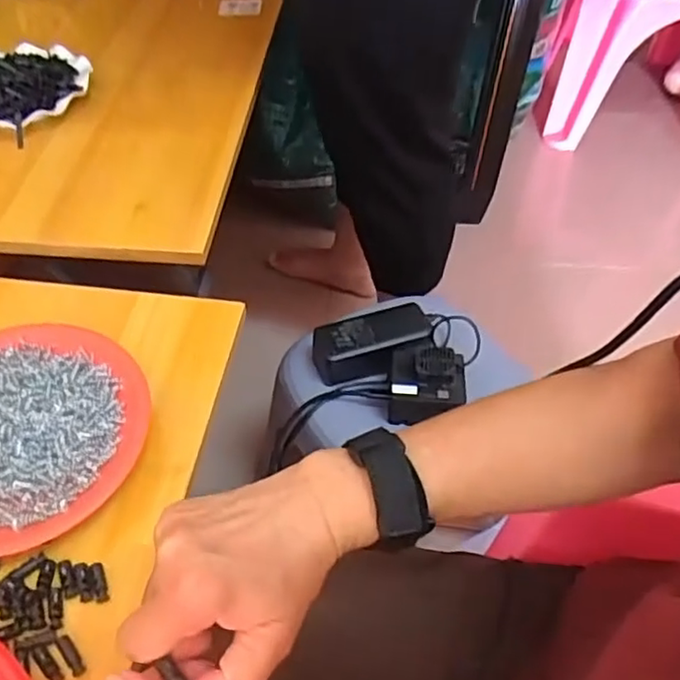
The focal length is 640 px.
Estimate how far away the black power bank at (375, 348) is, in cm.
73.5
